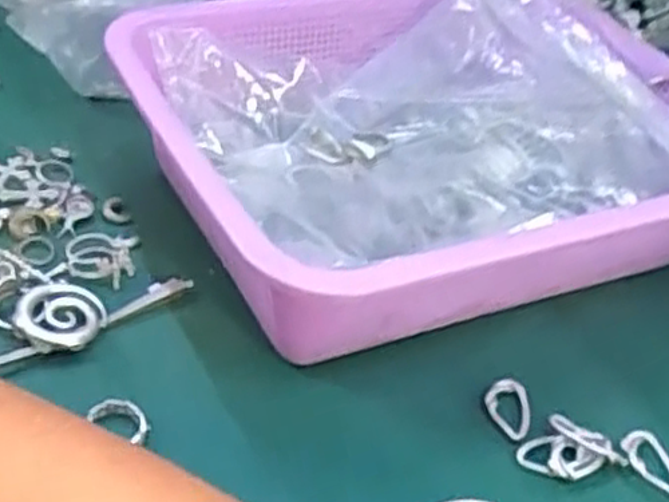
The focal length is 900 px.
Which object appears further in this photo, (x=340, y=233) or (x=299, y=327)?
(x=340, y=233)

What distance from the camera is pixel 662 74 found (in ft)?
1.697

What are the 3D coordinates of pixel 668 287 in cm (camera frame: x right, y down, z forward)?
(17.4, 1.9, 49.4)

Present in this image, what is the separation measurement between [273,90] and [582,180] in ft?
0.546

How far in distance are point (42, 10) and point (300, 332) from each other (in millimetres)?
268

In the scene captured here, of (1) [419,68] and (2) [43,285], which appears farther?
(1) [419,68]

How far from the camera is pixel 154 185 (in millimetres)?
487

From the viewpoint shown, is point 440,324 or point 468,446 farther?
point 440,324

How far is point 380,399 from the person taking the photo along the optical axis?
39.6 centimetres

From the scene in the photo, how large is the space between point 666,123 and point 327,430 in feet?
0.759

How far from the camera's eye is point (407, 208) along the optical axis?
435mm

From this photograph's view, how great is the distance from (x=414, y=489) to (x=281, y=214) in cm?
13.6

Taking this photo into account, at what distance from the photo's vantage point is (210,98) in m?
0.455

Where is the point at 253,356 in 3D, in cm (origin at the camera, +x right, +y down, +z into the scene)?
(-3.7, 4.8, 40.5)

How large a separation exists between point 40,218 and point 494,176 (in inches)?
8.89

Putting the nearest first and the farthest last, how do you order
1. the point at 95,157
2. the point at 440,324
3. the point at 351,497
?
the point at 351,497 < the point at 440,324 < the point at 95,157

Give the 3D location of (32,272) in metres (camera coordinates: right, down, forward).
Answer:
(-0.139, 0.010, 0.403)

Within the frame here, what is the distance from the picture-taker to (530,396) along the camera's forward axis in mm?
415

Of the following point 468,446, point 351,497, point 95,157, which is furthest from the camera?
point 95,157

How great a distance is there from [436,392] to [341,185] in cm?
11.2

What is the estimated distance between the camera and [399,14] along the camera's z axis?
53.1 cm

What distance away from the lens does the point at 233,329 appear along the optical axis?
1.360 ft

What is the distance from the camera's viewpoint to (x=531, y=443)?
39.0 cm
